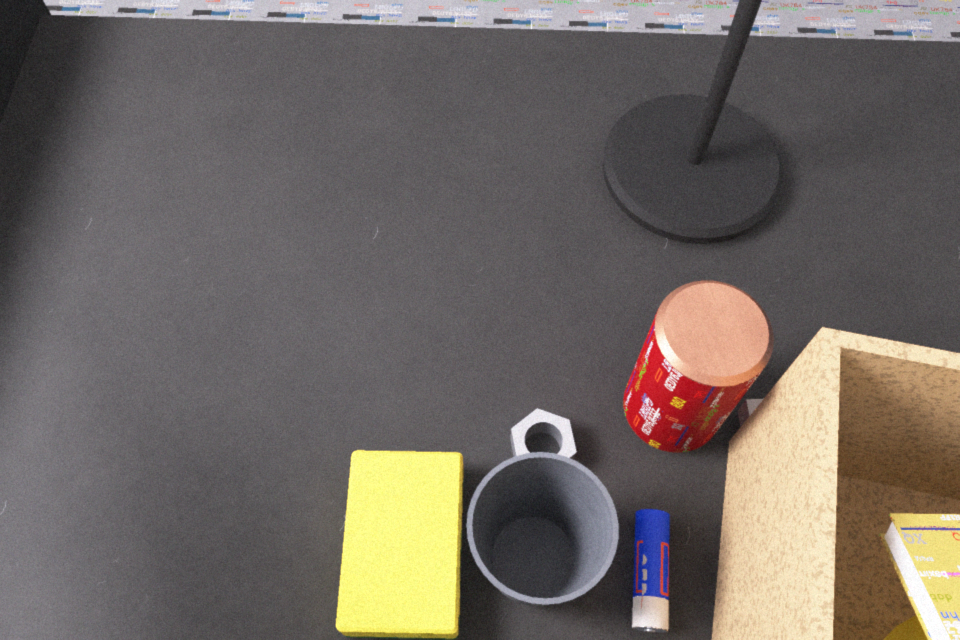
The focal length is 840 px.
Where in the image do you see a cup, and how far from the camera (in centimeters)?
(542, 528), 53.0 centimeters

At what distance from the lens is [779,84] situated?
705mm

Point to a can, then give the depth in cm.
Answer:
[696, 364], 45.3 cm

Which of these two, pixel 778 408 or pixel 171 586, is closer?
pixel 778 408

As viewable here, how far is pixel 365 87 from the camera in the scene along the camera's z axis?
2.304 ft

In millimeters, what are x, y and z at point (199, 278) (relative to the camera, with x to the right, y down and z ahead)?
(-207, -31, 617)

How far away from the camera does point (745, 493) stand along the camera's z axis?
492 mm

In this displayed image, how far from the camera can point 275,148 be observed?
67.3cm

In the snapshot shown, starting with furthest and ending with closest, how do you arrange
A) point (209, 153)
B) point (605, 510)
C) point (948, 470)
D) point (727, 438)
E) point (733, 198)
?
point (209, 153) > point (733, 198) > point (727, 438) > point (948, 470) > point (605, 510)

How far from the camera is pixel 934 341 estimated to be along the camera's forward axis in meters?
0.595

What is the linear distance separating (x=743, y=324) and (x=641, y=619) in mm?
183

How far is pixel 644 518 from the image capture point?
51.8 cm

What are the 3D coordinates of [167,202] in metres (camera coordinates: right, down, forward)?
(-0.243, -0.091, 0.648)

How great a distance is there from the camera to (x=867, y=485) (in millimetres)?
544

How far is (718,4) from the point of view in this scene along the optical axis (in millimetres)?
1970

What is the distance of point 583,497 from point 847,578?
18.2cm

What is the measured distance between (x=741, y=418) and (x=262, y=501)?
1.056 ft

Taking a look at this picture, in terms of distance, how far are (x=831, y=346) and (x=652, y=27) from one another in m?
1.695

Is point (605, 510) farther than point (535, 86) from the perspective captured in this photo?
No
